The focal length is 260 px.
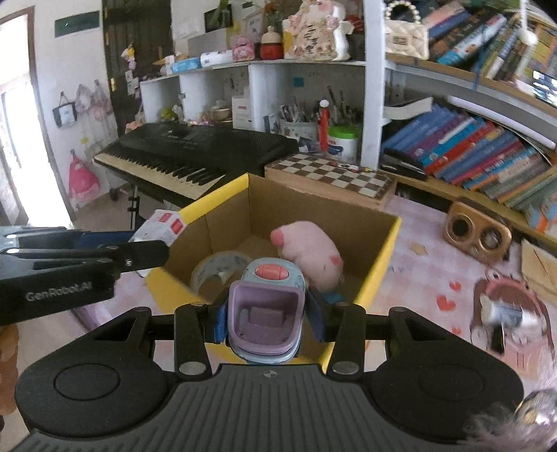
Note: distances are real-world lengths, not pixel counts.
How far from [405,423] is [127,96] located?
232.6 centimetres

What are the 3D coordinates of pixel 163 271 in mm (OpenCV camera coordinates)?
(-95, 36, 222)

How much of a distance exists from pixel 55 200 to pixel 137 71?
144.1 centimetres

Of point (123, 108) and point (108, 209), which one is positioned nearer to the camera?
point (123, 108)

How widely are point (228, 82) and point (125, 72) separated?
1227 millimetres

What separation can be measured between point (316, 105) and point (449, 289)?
725 millimetres

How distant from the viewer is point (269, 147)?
0.683 m

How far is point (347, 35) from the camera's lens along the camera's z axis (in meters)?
0.478

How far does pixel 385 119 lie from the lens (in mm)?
540

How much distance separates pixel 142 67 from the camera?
54.88 inches

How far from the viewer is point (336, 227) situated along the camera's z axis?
1.101 ft

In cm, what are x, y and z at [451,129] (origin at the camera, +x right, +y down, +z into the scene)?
(43.6, -24.3, 47.1)

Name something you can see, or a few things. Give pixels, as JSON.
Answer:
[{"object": "carton", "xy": [383, 264]}]

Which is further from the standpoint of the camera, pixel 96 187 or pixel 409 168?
pixel 96 187

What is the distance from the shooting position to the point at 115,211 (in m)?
2.062

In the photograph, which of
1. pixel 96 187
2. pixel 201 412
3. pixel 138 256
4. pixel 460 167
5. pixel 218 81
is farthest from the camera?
pixel 96 187

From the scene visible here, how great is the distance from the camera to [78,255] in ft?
0.310

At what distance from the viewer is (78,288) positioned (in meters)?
0.083
